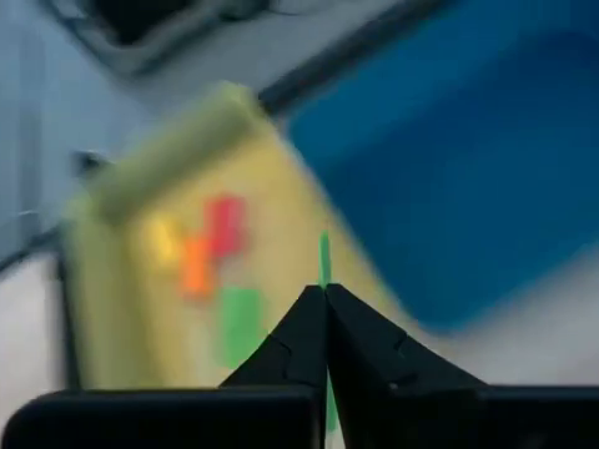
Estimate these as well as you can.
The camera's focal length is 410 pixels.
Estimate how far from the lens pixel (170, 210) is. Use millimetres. 393 millimetres or so.
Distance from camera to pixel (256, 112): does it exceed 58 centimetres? No
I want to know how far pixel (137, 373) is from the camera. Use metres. Depth: 0.279 metres.
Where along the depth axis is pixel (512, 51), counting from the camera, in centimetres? Pixel (512, 51) sits about 32.4 centimetres away.
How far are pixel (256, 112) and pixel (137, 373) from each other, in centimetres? approx 24.5 centimetres
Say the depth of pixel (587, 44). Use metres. Around 0.303 metres.
